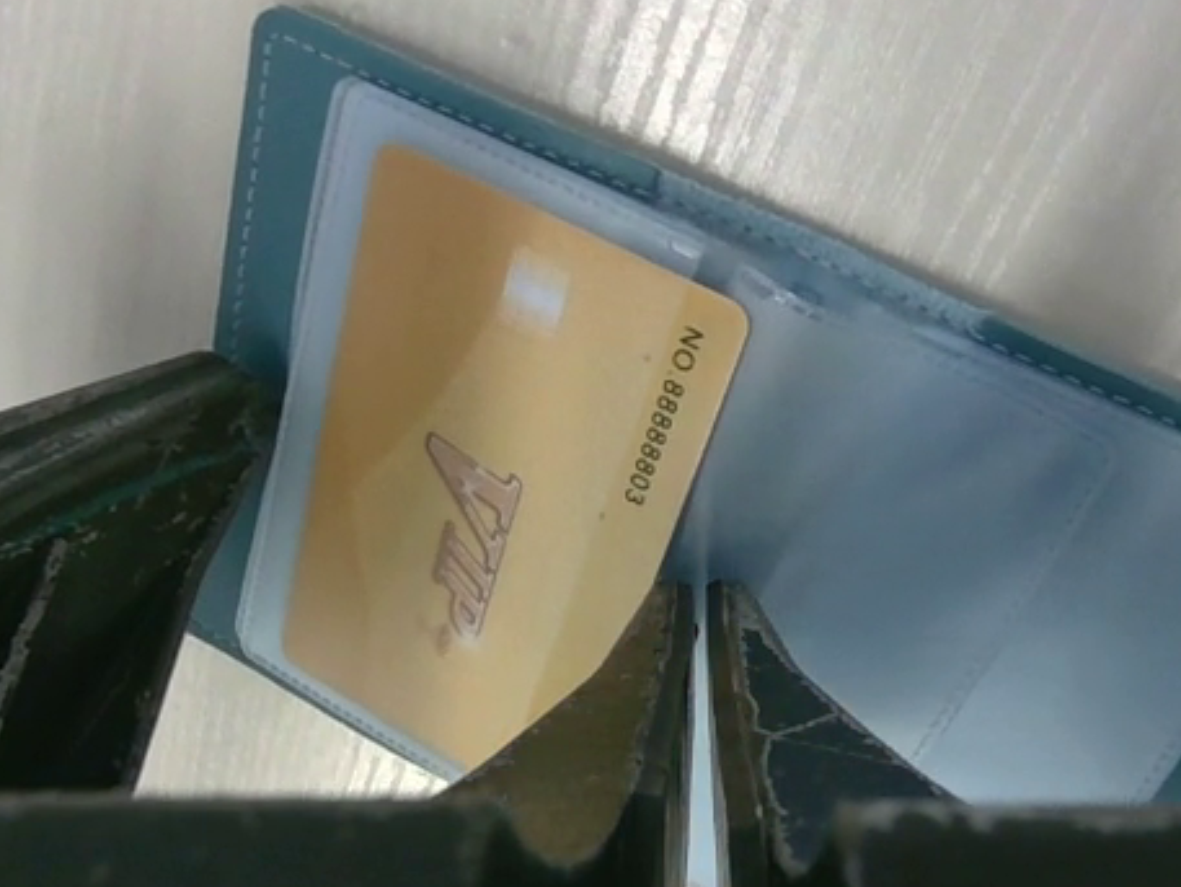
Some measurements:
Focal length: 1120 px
### Does the gold credit card appear to the left or to the right of the card holder near (1073, 580) in the frame?
Left.

### Direction in the image for moving the gold credit card to the card holder near (1073, 580)? Answer up or down.
Down.

### Compared with 0.1 metres, is the gold credit card narrower? Return a boolean.
True

